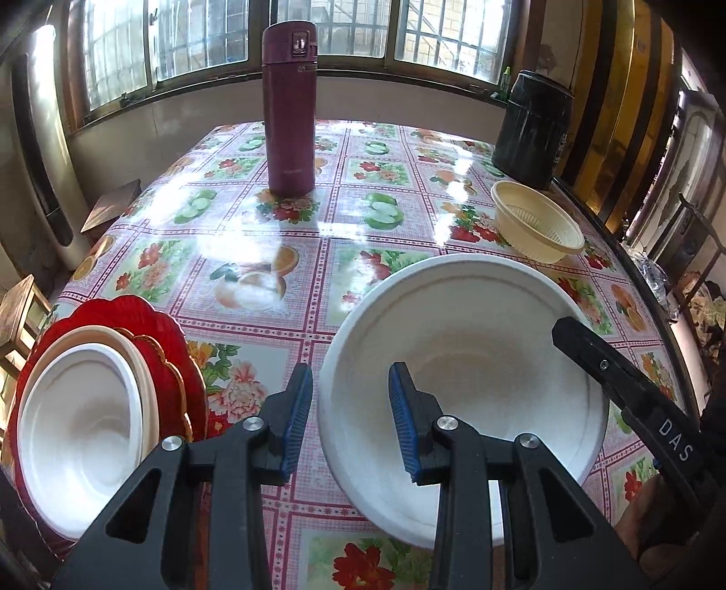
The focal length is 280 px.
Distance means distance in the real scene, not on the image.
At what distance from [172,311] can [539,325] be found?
276mm

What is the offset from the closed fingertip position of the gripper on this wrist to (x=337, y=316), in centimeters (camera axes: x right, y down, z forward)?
(-0.9, -2.1, 8.9)

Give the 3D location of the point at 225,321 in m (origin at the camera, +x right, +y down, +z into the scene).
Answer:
(-0.099, 0.019, 0.209)

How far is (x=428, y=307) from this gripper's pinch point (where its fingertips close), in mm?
58

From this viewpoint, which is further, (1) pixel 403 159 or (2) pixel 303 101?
(1) pixel 403 159

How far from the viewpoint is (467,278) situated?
0.148 metres

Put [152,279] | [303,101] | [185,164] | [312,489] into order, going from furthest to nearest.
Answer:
[185,164], [303,101], [152,279], [312,489]

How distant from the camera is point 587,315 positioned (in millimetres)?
238

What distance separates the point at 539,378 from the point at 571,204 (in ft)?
1.788

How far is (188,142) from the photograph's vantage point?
1118 mm

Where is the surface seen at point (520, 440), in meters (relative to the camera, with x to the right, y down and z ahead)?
(0.051, 0.043, 0.064)

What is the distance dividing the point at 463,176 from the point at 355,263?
12.29 inches

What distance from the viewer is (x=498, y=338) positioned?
0.154 m

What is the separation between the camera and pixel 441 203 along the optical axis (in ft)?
1.159

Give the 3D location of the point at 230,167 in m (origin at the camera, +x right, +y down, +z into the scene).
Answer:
(-0.198, -0.218, 0.402)

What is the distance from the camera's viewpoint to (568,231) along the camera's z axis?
293 mm

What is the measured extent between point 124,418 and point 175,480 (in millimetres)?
82

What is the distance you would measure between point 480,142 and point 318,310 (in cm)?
66.4

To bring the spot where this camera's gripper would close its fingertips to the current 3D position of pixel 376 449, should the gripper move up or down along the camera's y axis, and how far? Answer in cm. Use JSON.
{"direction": "down", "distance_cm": 3.7}

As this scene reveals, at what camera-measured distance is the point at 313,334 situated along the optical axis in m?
0.207

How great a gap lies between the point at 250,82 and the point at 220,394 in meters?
1.345

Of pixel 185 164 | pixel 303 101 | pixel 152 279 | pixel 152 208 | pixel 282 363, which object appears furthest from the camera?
pixel 185 164

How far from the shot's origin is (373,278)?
0.819 feet

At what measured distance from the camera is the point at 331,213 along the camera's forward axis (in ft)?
1.029

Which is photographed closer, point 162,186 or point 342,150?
point 162,186

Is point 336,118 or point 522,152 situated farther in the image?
point 336,118

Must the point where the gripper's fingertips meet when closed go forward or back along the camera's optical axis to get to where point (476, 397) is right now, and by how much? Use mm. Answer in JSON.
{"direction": "forward", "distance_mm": 21}
